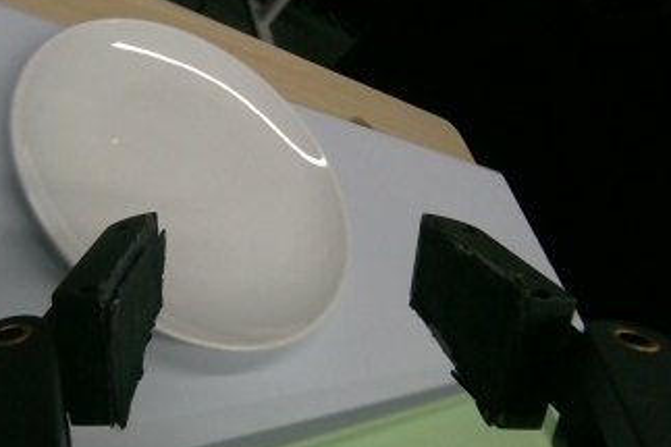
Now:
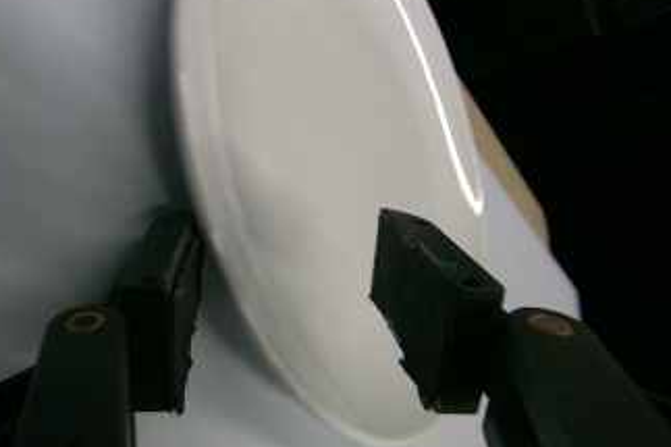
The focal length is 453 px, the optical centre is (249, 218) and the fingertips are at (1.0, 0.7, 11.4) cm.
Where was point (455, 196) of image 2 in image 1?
[299, 162]
